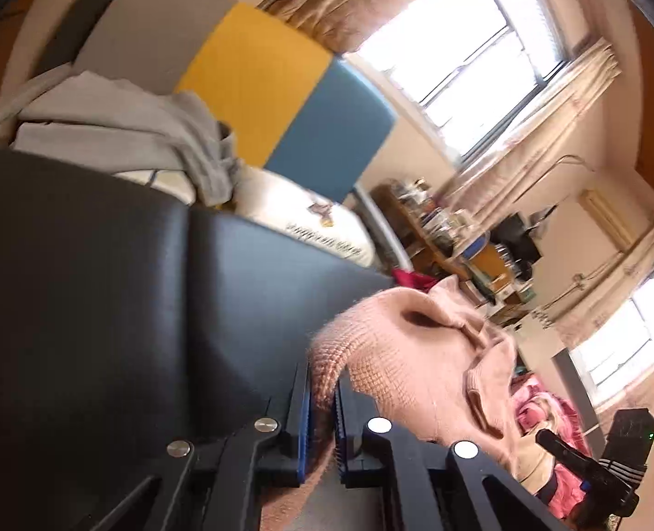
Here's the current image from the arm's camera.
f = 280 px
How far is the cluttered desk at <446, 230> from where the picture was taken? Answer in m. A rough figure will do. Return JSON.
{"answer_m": 1.35}

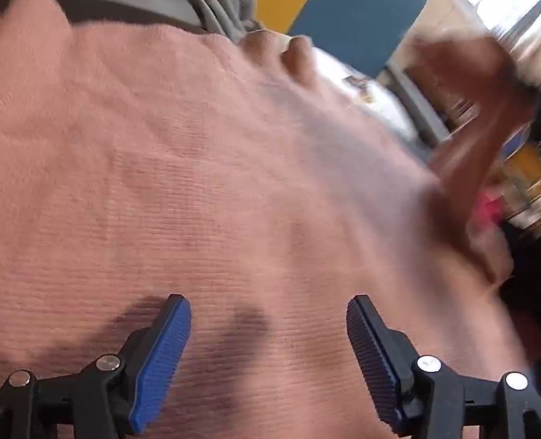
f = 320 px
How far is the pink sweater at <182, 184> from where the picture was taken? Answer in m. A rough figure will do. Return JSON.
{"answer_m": 0.17}

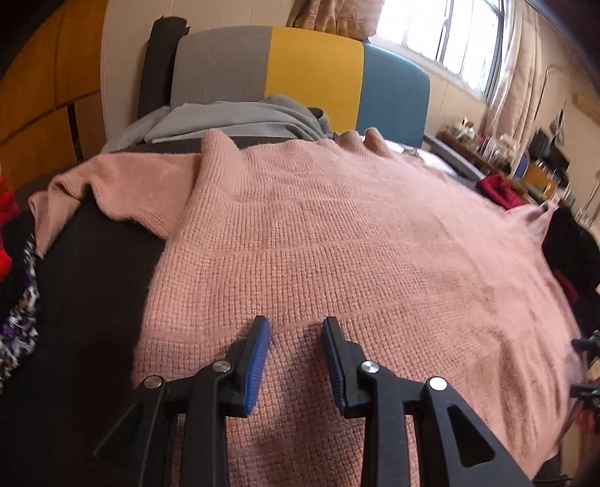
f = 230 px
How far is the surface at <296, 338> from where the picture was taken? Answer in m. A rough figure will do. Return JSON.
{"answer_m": 0.12}

